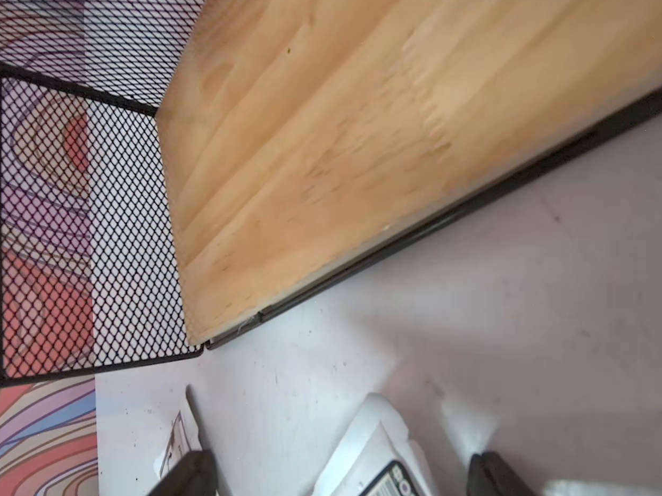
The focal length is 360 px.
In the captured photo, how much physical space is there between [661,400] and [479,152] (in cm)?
6.2

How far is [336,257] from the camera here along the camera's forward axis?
12.4 centimetres

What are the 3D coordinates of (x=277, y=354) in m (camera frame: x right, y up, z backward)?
(-0.025, -0.048, -0.172)

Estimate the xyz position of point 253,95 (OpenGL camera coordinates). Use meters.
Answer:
(-0.033, 0.061, -0.161)

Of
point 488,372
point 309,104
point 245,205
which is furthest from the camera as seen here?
point 245,205

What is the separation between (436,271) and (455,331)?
1.8 cm

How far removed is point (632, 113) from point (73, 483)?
0.753 m

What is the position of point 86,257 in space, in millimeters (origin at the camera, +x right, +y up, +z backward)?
(-378, -15, -578)

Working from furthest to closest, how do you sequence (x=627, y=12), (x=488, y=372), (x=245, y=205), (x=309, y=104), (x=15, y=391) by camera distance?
1. (x=15, y=391)
2. (x=245, y=205)
3. (x=309, y=104)
4. (x=488, y=372)
5. (x=627, y=12)

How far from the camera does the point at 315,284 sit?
151mm

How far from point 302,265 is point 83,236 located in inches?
22.61

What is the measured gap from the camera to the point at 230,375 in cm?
20.8

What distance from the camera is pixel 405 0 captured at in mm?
102

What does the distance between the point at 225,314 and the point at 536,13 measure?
16.3cm

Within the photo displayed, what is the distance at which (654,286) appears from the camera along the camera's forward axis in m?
0.069

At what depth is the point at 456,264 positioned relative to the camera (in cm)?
10.3

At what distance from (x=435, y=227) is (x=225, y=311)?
0.388 feet

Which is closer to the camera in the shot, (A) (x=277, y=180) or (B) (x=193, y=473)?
(B) (x=193, y=473)

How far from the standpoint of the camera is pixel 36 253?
1.775 feet

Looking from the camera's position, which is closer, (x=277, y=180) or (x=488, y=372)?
(x=488, y=372)

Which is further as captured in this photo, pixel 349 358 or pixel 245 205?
pixel 245 205

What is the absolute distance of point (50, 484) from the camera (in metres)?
0.533

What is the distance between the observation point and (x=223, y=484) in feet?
0.699
